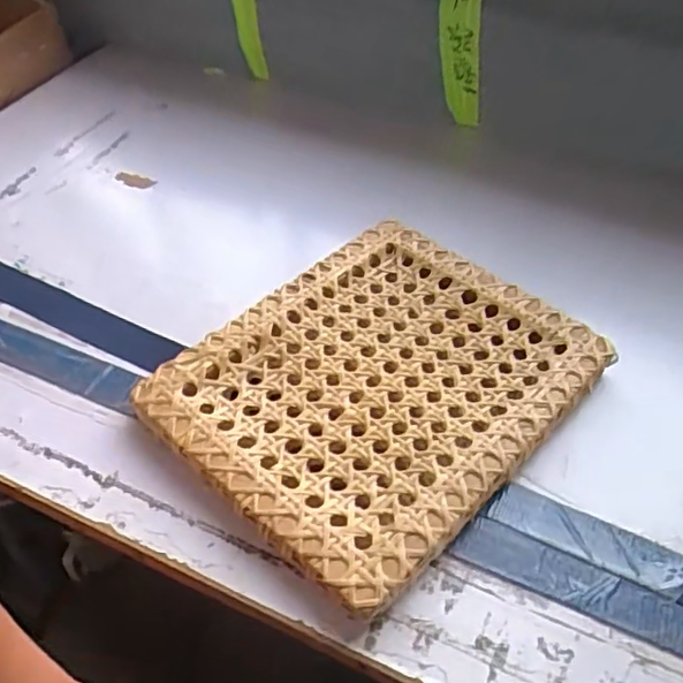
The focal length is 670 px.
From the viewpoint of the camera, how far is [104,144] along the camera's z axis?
81.4 centimetres

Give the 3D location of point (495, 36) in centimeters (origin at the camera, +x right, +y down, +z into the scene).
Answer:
(17.5, -34.6, 76.3)

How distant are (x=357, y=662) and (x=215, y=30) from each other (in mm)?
762

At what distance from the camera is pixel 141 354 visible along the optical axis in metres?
0.59

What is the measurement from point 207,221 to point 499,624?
822mm

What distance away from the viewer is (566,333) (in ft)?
1.90

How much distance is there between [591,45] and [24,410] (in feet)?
2.30

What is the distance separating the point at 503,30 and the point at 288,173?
1.231 feet

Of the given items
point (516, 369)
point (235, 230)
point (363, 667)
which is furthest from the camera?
point (235, 230)

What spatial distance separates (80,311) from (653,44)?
0.68 m

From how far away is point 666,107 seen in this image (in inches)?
31.45

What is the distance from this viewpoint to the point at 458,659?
0.43 meters

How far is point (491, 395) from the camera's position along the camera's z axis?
0.54 meters

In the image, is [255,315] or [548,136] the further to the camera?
[548,136]

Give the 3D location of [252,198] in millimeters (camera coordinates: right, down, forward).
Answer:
(-139, -223, 1051)

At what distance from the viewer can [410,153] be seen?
931 mm

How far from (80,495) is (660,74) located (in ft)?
2.48

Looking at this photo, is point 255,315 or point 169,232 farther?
point 169,232

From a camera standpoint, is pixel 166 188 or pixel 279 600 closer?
pixel 279 600

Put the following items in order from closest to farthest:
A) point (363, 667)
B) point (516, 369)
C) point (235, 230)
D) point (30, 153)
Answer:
point (363, 667) → point (516, 369) → point (30, 153) → point (235, 230)

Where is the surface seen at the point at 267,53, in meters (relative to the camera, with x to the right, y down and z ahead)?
(-0.098, -0.382, 0.892)

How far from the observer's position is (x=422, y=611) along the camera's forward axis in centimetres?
44.8

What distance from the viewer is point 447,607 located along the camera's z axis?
1.474ft
